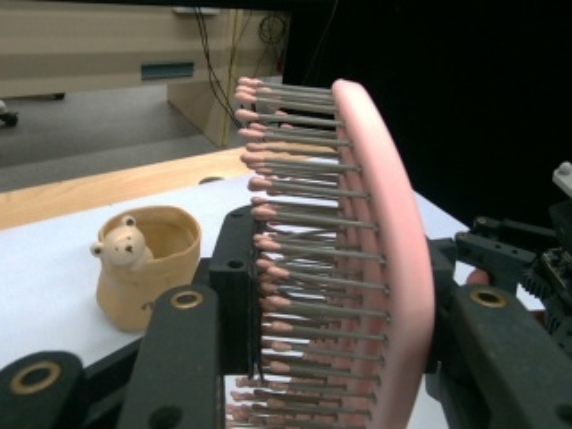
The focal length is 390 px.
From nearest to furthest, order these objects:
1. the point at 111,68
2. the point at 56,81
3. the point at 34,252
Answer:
the point at 34,252 → the point at 56,81 → the point at 111,68

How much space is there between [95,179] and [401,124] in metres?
1.249

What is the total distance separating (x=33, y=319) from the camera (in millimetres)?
306

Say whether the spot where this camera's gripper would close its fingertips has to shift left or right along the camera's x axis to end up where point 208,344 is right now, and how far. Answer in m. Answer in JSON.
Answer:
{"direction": "left", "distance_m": 0.017}

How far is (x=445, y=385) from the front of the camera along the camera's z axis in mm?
73

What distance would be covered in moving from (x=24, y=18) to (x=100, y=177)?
972mm

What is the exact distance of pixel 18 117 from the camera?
1724mm

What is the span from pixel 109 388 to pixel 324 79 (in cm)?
155.1

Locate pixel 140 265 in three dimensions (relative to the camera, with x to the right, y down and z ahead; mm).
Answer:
(-104, 36, 273)

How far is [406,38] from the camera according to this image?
4.479 feet

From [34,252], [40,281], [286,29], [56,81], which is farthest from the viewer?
[286,29]

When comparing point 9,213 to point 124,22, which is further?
point 124,22

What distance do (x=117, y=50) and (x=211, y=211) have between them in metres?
1.152

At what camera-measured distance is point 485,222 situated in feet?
0.927

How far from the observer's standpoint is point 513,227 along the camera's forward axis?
26.4 centimetres

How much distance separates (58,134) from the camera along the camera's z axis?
1.672m

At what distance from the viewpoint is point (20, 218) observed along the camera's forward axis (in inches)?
16.34

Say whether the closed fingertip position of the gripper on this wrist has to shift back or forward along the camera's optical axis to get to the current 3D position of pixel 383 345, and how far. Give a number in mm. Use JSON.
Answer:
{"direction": "back", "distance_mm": 38}

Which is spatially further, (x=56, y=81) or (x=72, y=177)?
(x=72, y=177)

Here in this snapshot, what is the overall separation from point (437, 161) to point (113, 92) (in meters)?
1.720

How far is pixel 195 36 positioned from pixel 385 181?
5.209 ft

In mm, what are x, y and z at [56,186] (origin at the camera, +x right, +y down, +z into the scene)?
(-287, -35, 472)

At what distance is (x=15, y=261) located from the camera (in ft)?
1.140

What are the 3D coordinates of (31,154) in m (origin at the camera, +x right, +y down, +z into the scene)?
(-1.030, -0.242, 1.521)

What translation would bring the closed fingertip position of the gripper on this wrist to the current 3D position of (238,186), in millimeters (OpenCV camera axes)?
(-68, -44, 398)

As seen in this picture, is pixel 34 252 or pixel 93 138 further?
pixel 93 138

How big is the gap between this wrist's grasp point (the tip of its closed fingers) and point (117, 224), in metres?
0.237
